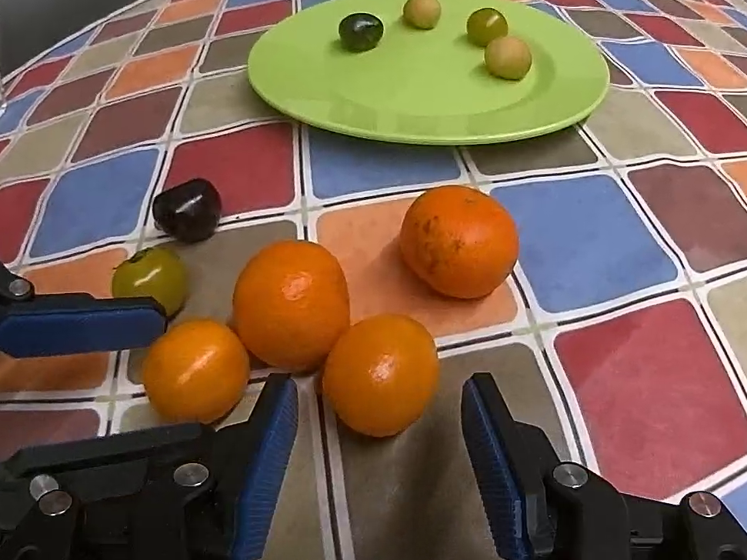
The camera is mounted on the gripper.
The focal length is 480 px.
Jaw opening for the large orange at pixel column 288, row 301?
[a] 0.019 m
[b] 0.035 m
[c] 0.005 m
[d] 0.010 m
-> b
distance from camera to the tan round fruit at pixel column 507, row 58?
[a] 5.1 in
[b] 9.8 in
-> b
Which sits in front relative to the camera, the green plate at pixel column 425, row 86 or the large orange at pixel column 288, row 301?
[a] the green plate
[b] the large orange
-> b
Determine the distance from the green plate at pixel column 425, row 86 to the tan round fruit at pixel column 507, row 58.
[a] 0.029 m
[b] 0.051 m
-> b
